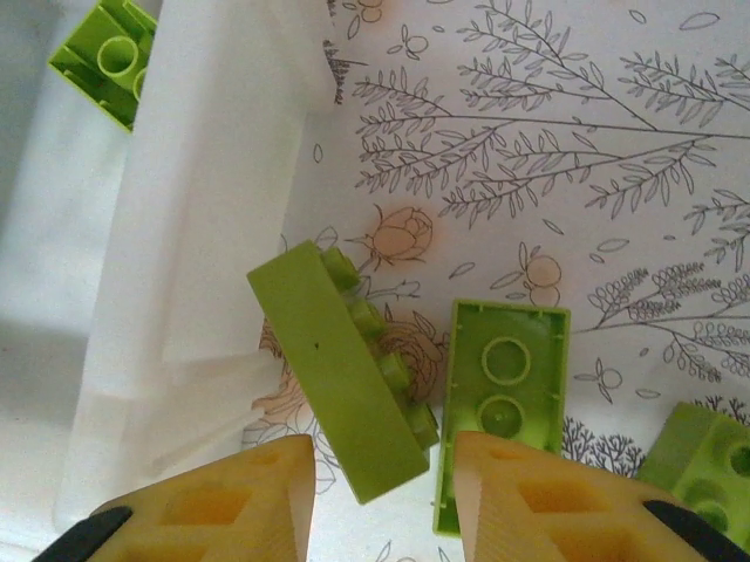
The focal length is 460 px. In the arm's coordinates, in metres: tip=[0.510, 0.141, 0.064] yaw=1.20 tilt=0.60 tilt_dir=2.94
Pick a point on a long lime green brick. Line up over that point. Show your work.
Long lime green brick: pixel (381, 433)
Where the gripper would land: (390, 441)
Gap right in the image ~ -0.002 m
Gap up in the image ~ 0.002 m
Image right, in the arm's axes = (cos(yaw), sin(yaw)) = (cos(1.20), sin(1.20)) = (0.362, 0.932)
Image up, in the arm's axes = (-sin(yaw), cos(yaw)) = (-0.932, 0.362)
Move = gap right * image right + gap up * image up = -0.002 * (0.362, 0.932) + 0.002 * (-0.932, 0.362) = (-0.003, -0.001) m
New position = tip + move = (0.510, 0.141) + (-0.003, -0.001) = (0.507, 0.140) m
Length of the move = sqrt((-0.003)**2 + (-0.001)**2) = 0.003 m
Lined up before moving (within 0.02 m)? 0.003 < 0.02, so yes
